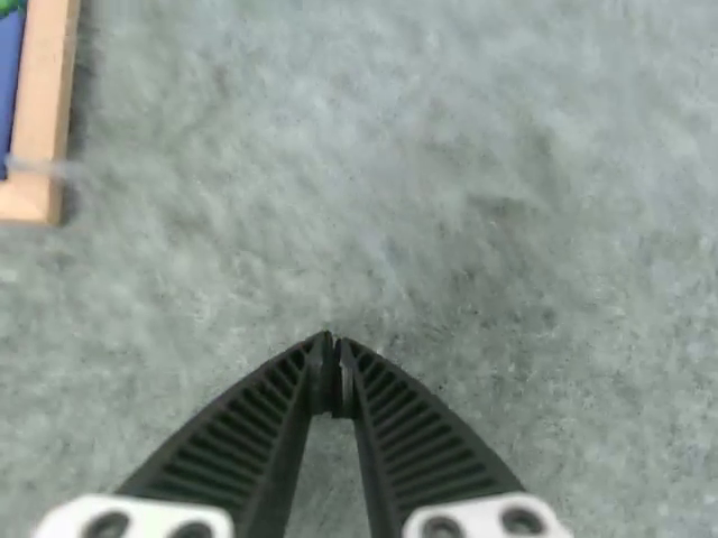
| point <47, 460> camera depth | 12.3 cm. |
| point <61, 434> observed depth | 12.4 cm. |
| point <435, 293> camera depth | 15.5 cm. |
